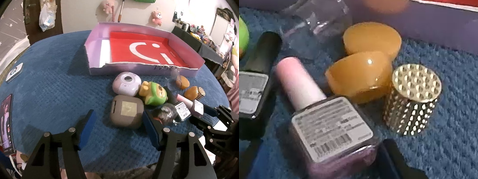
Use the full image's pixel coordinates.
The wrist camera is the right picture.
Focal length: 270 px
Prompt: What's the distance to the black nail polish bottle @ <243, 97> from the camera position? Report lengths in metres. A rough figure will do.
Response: Roughly 0.13 m from the viewpoint.

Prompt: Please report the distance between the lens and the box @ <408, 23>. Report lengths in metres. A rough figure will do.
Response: Around 0.18 m.

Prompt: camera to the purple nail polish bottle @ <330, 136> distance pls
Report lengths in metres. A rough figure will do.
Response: Estimated at 0.11 m.

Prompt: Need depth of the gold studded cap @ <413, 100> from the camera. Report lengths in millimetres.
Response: Roughly 115 mm from the viewpoint.

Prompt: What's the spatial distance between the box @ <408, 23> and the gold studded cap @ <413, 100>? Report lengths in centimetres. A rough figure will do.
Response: Estimated: 8 cm.

